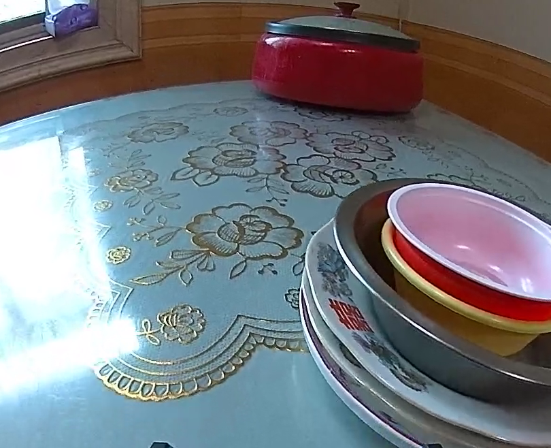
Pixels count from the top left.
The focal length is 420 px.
From the camera's point of view, which is nearer: the surface at <13, 91> or the table at <26, 379>? Answer: The table at <26, 379>
From the camera's point of view, which is nearer: the red lidded electric pot at <338, 60> or the surface at <463, 12>? Answer: The red lidded electric pot at <338, 60>
From the camera's point of view, which is nearer: the surface at <63, 80> or the steel bowl at <433, 339>? Answer: The steel bowl at <433, 339>
From the camera's point of view, which is nearer: the surface at <413, 40> or the surface at <56, 344>? Answer: The surface at <56, 344>
From the camera's point of view, which is nearer: the surface at <232, 318> or the surface at <509, 28>? Answer: The surface at <232, 318>
I'd like to know the distance between the surface at <63, 80> and the table at <26, 379>. Roughly is fine. Answer: Around 130 cm
Please give distance of the surface at <413, 40> from the steel bowl at <433, 339>. Roughly is fine. Answer: Around 73 cm
